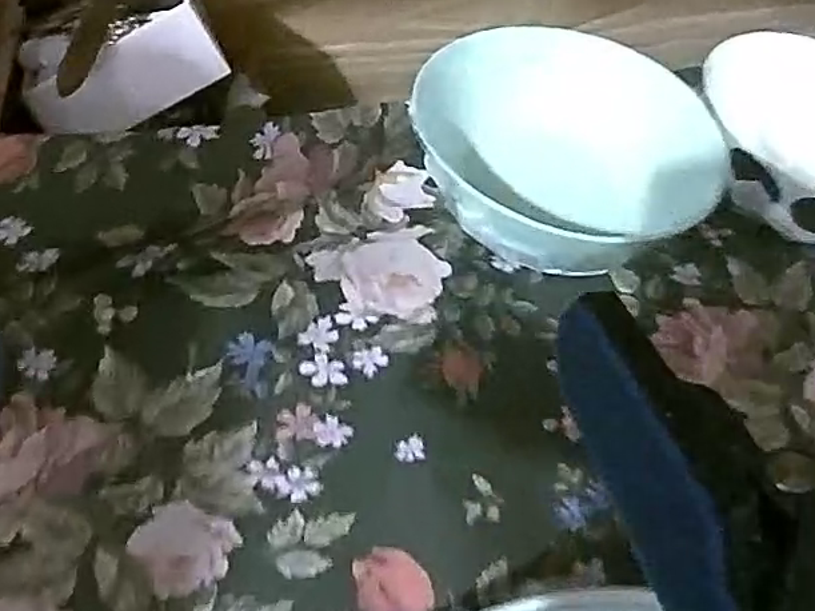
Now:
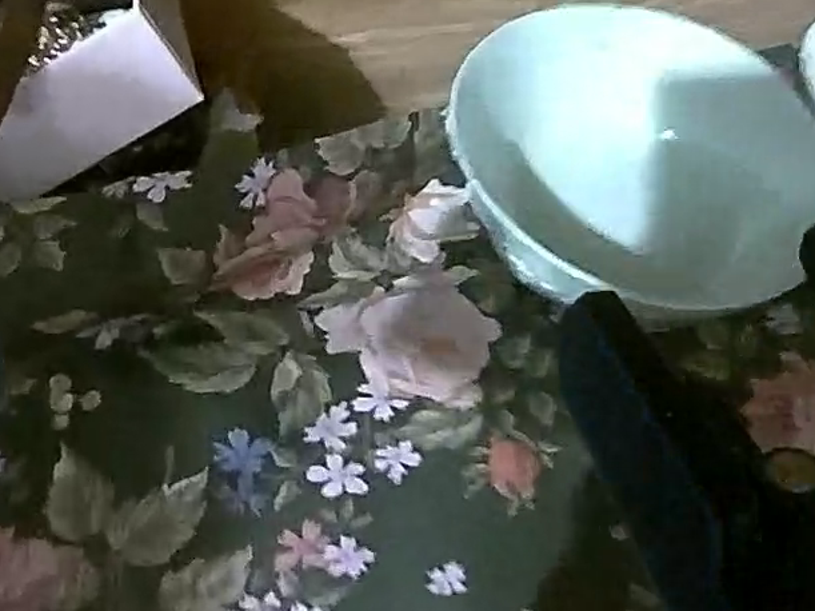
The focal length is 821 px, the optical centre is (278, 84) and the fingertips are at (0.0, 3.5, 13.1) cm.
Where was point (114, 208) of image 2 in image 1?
[163, 147]
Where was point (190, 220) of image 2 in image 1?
[217, 163]
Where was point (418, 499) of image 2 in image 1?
[386, 390]
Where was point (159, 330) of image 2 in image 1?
[181, 264]
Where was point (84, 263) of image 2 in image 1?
[140, 187]
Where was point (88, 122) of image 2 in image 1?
[145, 86]
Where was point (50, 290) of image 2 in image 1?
[111, 208]
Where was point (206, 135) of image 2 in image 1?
[227, 106]
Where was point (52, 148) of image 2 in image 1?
[118, 103]
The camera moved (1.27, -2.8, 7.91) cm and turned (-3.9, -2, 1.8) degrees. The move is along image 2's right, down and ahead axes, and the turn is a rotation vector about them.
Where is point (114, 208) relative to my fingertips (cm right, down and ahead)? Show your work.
Match in image 1: (163, 147)
Lens distortion: small
Corrected for the turn = (163, 147) rotated by (3.9, 2, -1.8) degrees = (194, 94)
Disparity in y = 94 - 208 = -114 px
Pixels from centre = 94 - 84 = 10 px
Depth = (focal length * move down - pixels from centre * move ahead) / disparity = (821 * (-2.8) - 10 * 7.91) / (-114) = (-2298.8 - 79.1) / (-114) = -2377.9 / (-114) = 20.9 cm
Right of the camera = (x - centre x) * depth / focal length = (114 - 278) * 20.9 / 821 = -4.2 cm
Down from the camera = (y - centre y) * depth / focal length = (208 - 84) * 20.9 / 821 = 3.2 cm
From the fingertips = (right, down, depth) - fingertips = (-4.2, 3.2, 20.9) - (0.0, 3.5, 13.1) = (-4.2, -0.3, 7.8) cm
Would the fingertips close on that exact spot? no
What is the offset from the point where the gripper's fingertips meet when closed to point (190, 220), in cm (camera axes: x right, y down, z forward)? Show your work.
Match in image 1: (217, 163)
Lens distortion: small
Corrected for the turn = (217, 163) rotated by (3.9, 2, -1.8) degrees = (248, 108)
Disparity in y = 108 - 220 = -112 px
Pixels from centre = 108 - 84 = 24 px
Depth = (focal length * move down - pixels from centre * move ahead) / disparity = (821 * (-2.8) - 24 * 7.91) / (-112) = (-2298.8 - 189.84) / (-112) = -2488.64 / (-112) = 22.2 cm
Right of the camera = (x - centre x) * depth / focal length = (190 - 278) * 22.2 / 821 = -2.4 cm
Down from the camera = (y - centre y) * depth / focal length = (220 - 84) * 22.2 / 821 = 3.7 cm
From the fingertips = (right, down, depth) - fingertips = (-2.4, 3.7, 22.2) - (0.0, 3.5, 13.1) = (-2.4, 0.2, 9.1) cm
Would the fingertips close on that exact spot? no
